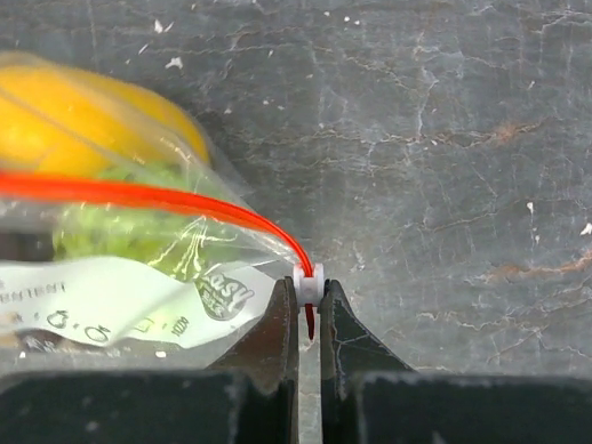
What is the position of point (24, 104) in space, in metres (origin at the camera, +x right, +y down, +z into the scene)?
(-0.116, -0.050, 0.196)

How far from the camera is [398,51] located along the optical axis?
0.991 ft

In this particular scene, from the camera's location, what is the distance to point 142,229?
0.163 metres

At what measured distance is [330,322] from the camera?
10.5 centimetres

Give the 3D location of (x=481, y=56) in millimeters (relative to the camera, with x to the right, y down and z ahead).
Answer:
(128, -114, 303)

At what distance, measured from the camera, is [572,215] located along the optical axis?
31.4 cm

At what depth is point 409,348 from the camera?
324 mm

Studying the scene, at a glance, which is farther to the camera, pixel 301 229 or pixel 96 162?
pixel 301 229

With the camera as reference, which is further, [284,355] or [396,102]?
[396,102]

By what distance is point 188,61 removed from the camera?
0.302m

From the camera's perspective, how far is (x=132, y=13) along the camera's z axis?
0.299 metres

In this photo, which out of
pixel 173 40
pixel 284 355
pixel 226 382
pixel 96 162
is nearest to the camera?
pixel 226 382

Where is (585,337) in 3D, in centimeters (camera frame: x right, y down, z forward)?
(22.1, 8.8, 32.4)

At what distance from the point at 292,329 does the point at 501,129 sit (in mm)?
267

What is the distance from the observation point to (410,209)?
0.313 m

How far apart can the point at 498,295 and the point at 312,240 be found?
144mm

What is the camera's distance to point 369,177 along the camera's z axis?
31.1 centimetres

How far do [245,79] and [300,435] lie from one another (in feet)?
0.886

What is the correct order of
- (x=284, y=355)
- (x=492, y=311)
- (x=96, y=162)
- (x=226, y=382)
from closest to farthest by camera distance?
(x=226, y=382), (x=284, y=355), (x=96, y=162), (x=492, y=311)

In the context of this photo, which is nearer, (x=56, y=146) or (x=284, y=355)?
(x=284, y=355)

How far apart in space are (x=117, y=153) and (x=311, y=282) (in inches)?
4.32

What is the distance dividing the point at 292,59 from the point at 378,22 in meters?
0.064

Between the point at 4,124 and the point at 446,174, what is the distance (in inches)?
10.13
